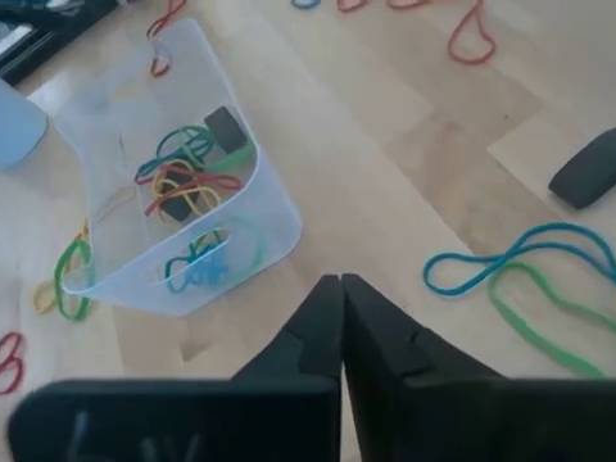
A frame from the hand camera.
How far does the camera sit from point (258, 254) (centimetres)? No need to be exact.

27

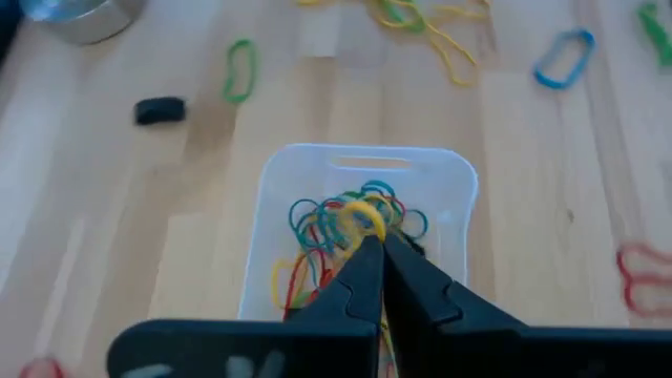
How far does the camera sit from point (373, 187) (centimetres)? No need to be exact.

30

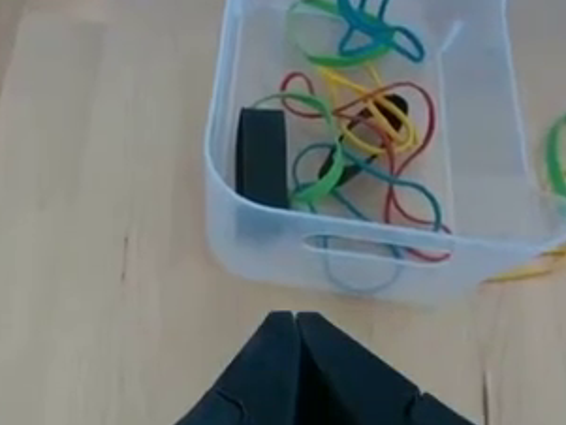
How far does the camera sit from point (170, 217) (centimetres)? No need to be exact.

28

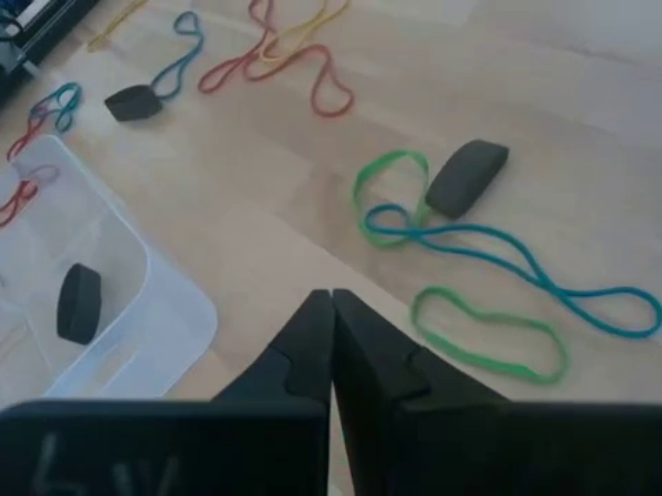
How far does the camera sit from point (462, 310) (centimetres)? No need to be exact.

24

